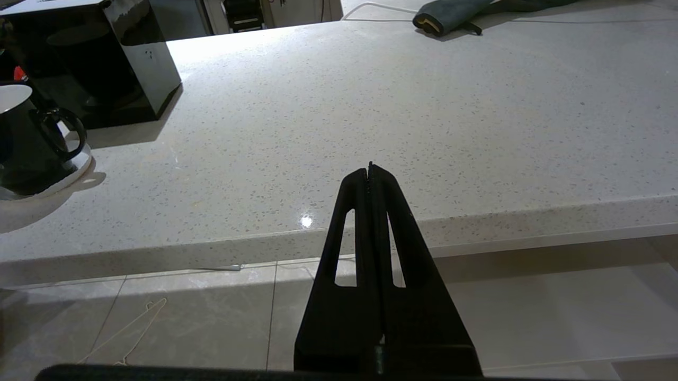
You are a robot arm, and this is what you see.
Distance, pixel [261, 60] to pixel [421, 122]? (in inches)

Somewhere around 13.3 inches.

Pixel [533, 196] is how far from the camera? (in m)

That's 0.301 metres.

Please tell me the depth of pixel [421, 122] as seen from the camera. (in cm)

About 40.1 centimetres.

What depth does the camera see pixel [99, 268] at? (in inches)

Roughly 11.9 inches from the viewpoint.

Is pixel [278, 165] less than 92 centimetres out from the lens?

yes

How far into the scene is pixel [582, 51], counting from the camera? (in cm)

Roughly 50.0 centimetres from the viewpoint.

